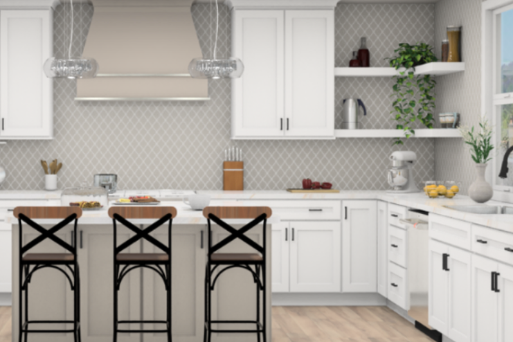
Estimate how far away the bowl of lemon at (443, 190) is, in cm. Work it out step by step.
Edges: (423, 189), (458, 190)
Actual size ≈ 27.8 cm
Size in the image = sqrt((458 - 423)^2 + (190 - 189)^2) = 35 px
Focal length ≈ 670 px
Distance from the camera = focal length * actual size / size in the image = 670 * 27.8 / 35 = 532.2 cm
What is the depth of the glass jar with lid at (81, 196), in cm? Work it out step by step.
Edges: (60, 195), (107, 197)
Actual size ≈ 31.5 cm
Size in the image = sqrt((107 - 60)^2 + (197 - 195)^2) = 47 px
Distance from the camera = focal length * actual size / size in the image = 670 * 31.5 / 47 = 449.0 cm
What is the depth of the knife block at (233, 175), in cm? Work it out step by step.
Edges: (233, 160), (233, 190)
Actual size ≈ 27.8 cm
Size in the image = 190 - 160 = 30 px
Distance from the camera = focal length * actual size / size in the image = 670 * 27.8 / 30 = 620.9 cm
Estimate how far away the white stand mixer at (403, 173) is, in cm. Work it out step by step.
Edges: (402, 150), (402, 191)
Actual size ≈ 37.1 cm
Size in the image = 191 - 150 = 41 px
Distance from the camera = focal length * actual size / size in the image = 670 * 37.1 / 41 = 606.3 cm
